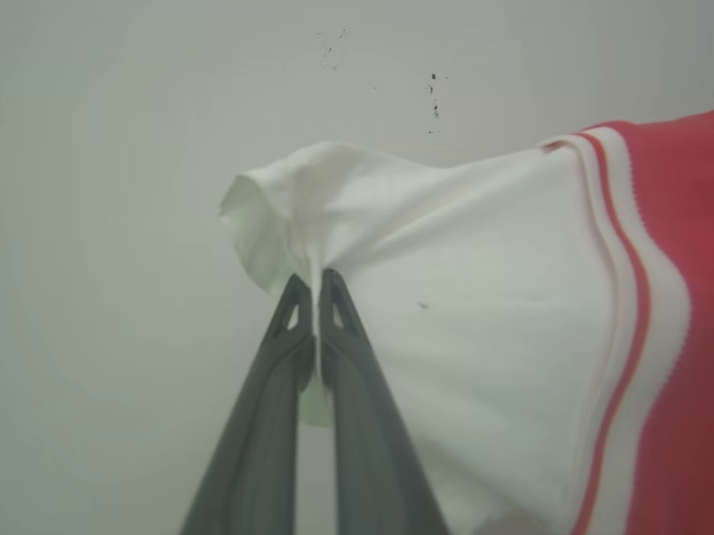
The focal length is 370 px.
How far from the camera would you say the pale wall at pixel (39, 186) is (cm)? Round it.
Approximately 34 cm.
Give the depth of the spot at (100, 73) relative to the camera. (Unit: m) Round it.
Maybe 0.33 m.
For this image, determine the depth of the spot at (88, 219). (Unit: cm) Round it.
That's 35 cm.
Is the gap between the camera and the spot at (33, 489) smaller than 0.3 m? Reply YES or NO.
NO
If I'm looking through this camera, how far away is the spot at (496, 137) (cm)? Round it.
I'd estimate 34 cm.
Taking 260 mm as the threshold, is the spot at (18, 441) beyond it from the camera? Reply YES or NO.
YES
